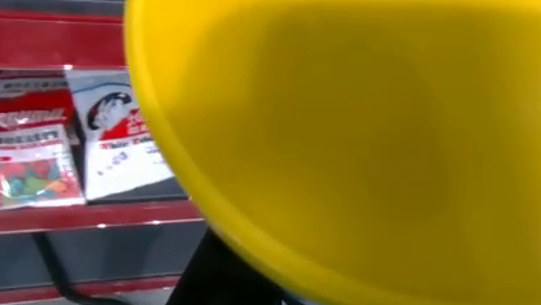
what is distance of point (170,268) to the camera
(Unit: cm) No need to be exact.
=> 105 cm.
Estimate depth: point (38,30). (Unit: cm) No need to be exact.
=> 30 cm.
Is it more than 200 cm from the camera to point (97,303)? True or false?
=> False.
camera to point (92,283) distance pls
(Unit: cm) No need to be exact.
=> 103 cm.
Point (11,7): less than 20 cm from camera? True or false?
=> False.
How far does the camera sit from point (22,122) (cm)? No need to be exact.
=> 68 cm.
